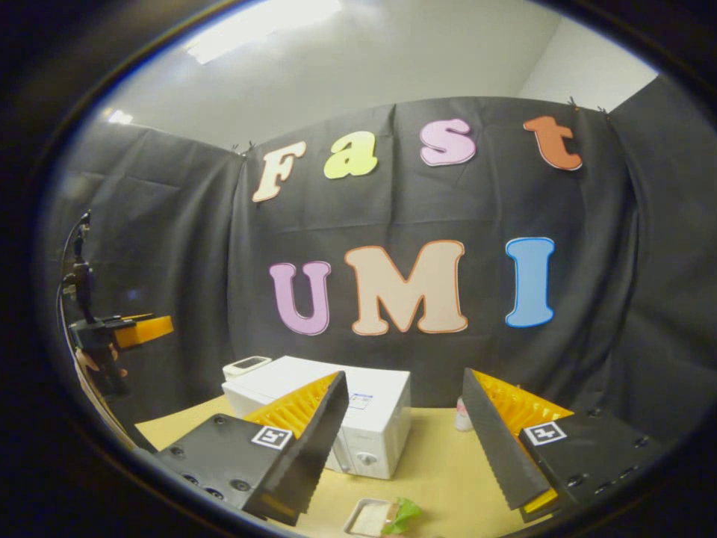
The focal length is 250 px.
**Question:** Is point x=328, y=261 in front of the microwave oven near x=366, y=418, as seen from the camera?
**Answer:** No.

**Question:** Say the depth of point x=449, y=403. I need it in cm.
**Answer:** About 64.5 cm.

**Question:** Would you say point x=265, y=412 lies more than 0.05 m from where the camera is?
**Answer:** Yes.

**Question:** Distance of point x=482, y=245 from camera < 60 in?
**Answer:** Yes.

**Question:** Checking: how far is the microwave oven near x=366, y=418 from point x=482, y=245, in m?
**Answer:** About 0.588 m.

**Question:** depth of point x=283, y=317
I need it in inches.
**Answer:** About 36.4 in.

